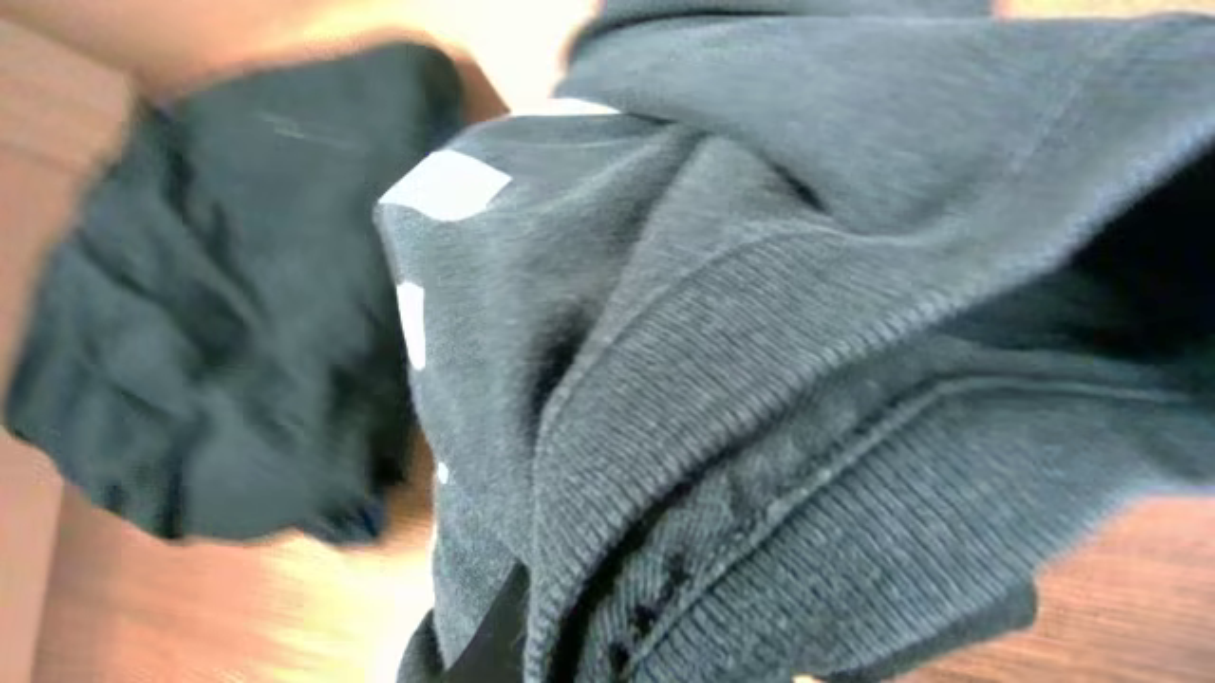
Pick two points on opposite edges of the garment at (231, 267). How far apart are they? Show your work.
Real span ~ 27.5 cm
Edge pixels: (189, 534), (262, 73)
Apparent span = sqrt((262 - 189)**2 + (534 - 73)**2) = 467 px
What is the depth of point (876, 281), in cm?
7.0
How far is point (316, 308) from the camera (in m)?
0.304
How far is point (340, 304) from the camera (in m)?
0.299
